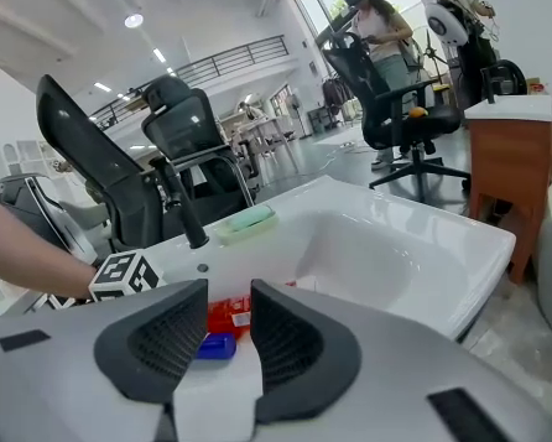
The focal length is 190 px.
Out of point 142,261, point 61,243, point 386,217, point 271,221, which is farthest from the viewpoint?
point 61,243

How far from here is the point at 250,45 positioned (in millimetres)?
4122

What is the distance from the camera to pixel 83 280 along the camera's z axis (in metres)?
0.17

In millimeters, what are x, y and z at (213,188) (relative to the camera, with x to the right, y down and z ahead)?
(-373, -191, 1072)

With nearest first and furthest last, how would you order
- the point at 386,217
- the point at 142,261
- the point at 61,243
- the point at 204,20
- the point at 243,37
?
1. the point at 142,261
2. the point at 386,217
3. the point at 61,243
4. the point at 204,20
5. the point at 243,37

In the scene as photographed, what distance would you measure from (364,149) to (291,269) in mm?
2443

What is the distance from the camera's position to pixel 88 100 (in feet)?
10.56

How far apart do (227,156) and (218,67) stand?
583.4cm

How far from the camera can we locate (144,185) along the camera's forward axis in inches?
13.74

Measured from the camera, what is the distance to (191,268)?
332mm

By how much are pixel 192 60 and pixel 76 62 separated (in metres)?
3.66

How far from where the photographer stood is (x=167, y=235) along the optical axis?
0.47 m

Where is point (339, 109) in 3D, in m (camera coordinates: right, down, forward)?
(1.796, -2.830, 4.435)

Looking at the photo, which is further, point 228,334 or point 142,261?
point 228,334

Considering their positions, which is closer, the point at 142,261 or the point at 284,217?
the point at 142,261

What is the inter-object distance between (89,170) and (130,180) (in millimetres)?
265

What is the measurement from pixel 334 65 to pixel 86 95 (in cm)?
711.2

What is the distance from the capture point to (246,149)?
1.22m

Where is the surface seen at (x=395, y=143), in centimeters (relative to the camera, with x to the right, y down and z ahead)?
(63.3, -37.3, 87.6)

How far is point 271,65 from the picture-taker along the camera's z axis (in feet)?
15.00

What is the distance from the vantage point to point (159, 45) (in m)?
3.22

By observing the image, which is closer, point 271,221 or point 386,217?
point 386,217

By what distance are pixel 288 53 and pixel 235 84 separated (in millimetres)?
1991
